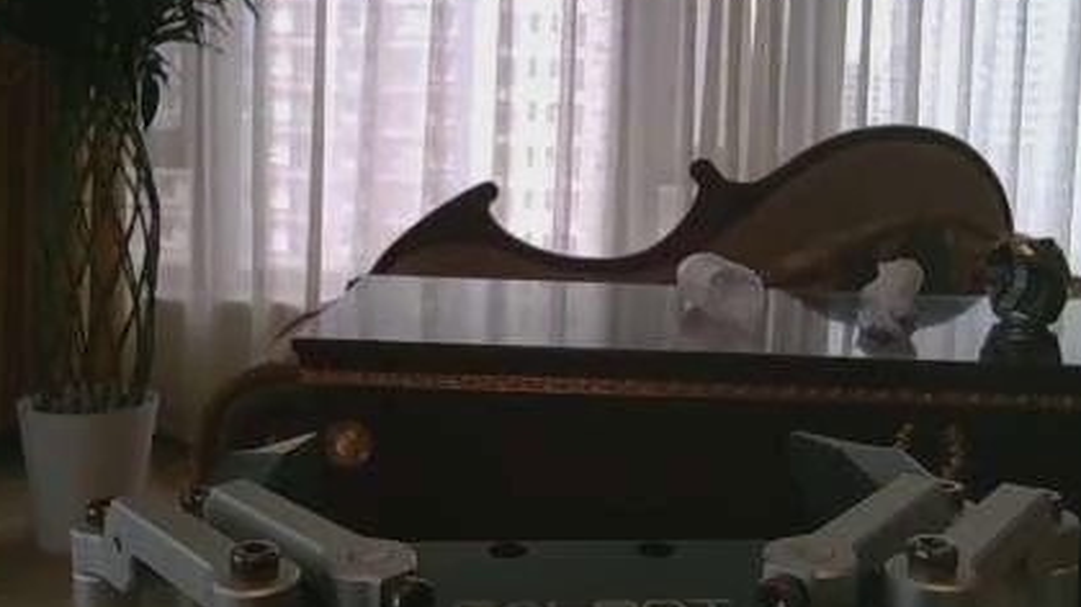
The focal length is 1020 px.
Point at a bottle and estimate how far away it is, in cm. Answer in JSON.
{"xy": [719, 284], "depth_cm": 106.5}
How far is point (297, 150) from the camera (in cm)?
315.4
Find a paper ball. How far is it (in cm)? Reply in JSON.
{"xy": [889, 289], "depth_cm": 114.0}
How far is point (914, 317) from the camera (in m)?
1.146
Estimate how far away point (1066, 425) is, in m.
0.925
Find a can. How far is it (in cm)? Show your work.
Pixel: (1025, 279)
Edge pixels: (989, 282), (1069, 282)
Apparent size = 1069 - 989 = 80 px
Physical size ~ 8.4 cm
Depth = focal length * physical size / apparent size = 1020 * 8.4 / 80 = 107.1 cm
